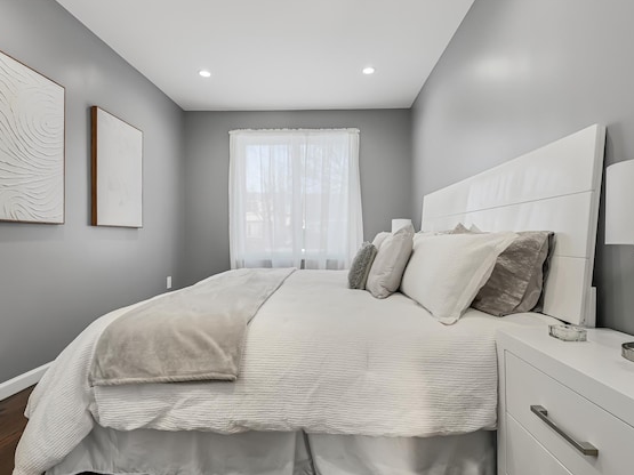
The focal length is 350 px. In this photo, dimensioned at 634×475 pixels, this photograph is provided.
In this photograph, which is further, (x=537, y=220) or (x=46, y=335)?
(x=46, y=335)

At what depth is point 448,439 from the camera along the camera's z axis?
4.16 feet

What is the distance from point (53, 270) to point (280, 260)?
7.98ft

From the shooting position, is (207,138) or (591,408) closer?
(591,408)

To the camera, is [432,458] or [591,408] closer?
[591,408]

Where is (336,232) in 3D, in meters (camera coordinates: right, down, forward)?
(0.25, -0.06, 4.40)

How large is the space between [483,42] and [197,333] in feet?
7.88

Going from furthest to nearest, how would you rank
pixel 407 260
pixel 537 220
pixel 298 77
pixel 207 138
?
pixel 207 138 → pixel 298 77 → pixel 407 260 → pixel 537 220

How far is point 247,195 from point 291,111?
4.02 feet

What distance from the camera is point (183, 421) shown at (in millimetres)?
1240

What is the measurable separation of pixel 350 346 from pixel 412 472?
1.65 feet

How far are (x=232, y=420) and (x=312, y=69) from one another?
3.13 m

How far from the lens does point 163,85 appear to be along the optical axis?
380cm

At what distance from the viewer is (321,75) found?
3500mm

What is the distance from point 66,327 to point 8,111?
4.92 ft

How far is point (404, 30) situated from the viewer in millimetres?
2721

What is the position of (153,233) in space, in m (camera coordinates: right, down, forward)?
(-1.79, -0.04, 3.82)

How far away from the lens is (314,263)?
4.41 m

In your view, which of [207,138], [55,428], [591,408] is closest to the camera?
[591,408]

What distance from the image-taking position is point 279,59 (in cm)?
319

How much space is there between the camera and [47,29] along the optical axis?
93.8 inches

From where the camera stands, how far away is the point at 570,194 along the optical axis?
1344mm

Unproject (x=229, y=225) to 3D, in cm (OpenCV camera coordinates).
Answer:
(-114, -16, 452)
